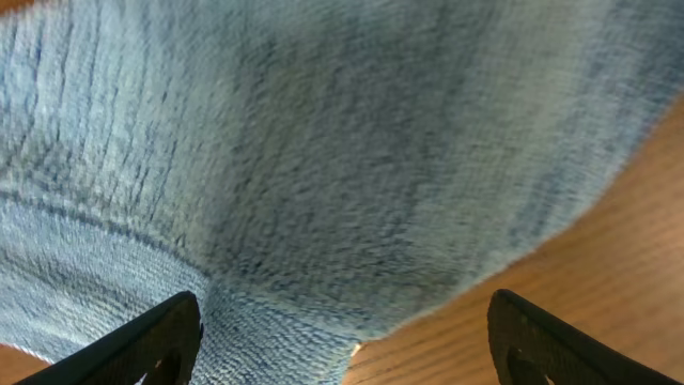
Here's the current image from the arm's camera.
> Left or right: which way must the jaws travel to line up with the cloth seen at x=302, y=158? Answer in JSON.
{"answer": "left"}
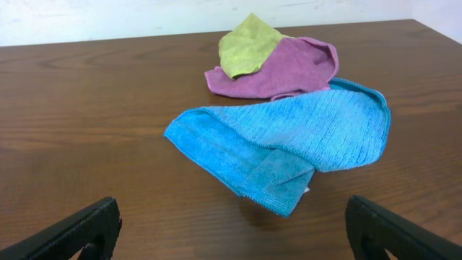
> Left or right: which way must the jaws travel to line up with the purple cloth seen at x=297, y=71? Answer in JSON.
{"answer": "right"}
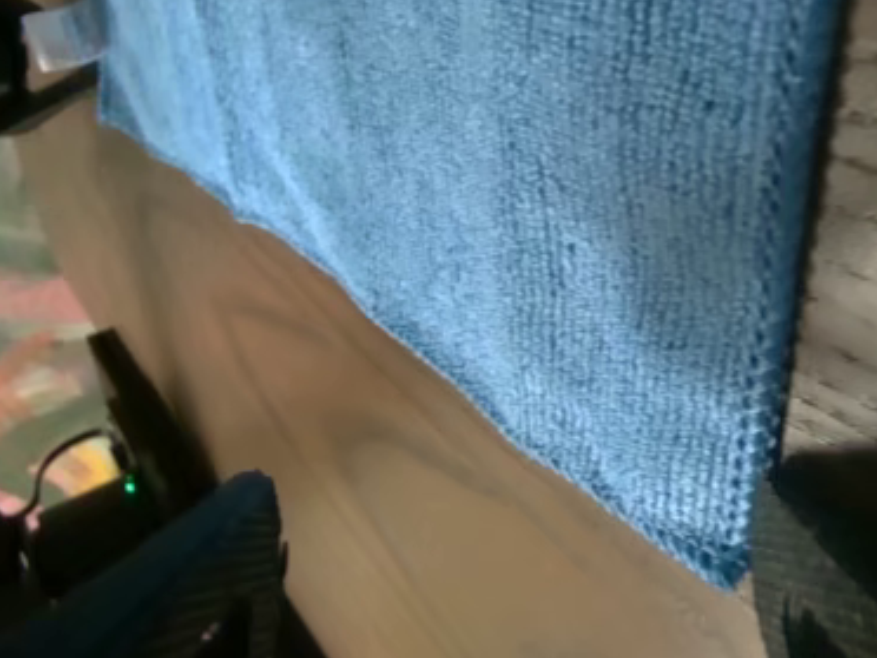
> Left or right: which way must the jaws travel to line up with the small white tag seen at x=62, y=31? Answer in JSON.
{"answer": "left"}
